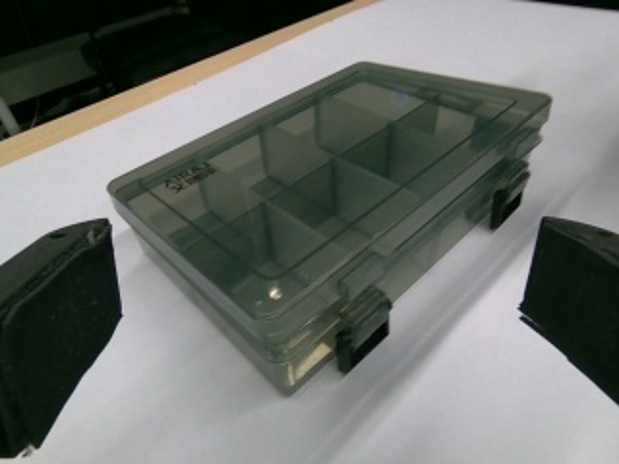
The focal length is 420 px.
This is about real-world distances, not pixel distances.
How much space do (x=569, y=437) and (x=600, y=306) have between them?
122 millimetres

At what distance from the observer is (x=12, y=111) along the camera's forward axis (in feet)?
4.512

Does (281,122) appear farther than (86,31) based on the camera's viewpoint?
No

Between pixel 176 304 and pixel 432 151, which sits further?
pixel 432 151

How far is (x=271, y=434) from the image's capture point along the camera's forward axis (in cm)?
15.9

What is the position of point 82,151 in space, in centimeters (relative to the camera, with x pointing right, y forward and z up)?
(-18.2, 32.7, 6.4)

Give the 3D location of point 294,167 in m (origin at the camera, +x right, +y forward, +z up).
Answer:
(-0.009, 0.254, 0.039)

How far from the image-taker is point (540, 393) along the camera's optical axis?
0.544 ft

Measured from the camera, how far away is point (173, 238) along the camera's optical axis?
0.567ft

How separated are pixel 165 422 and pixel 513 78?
37.9cm

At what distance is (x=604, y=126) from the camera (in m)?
0.306

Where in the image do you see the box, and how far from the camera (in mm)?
(337,182), 230 mm

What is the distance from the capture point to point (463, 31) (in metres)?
0.468

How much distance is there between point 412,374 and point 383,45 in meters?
0.379

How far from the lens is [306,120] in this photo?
0.938ft

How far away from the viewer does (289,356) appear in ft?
0.478

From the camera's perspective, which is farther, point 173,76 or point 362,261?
point 173,76

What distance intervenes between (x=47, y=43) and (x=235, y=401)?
1.707 meters
